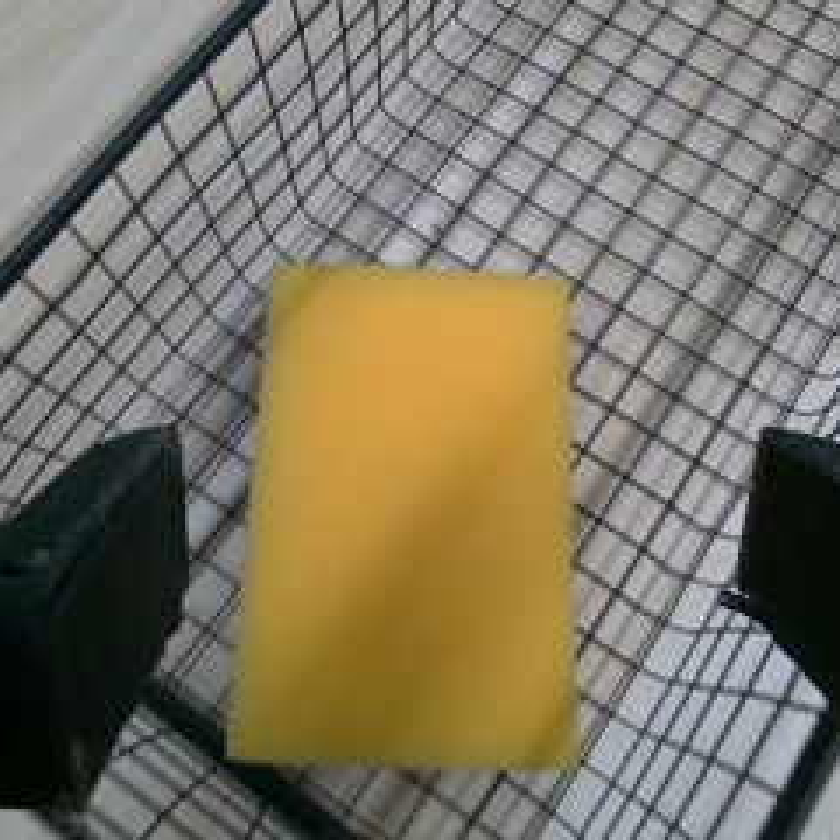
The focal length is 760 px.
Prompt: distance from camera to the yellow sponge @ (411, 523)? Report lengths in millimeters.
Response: Roughly 159mm.

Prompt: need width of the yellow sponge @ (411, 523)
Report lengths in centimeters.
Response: Roughly 6.9cm.

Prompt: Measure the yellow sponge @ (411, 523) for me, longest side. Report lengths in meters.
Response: Roughly 0.105m.

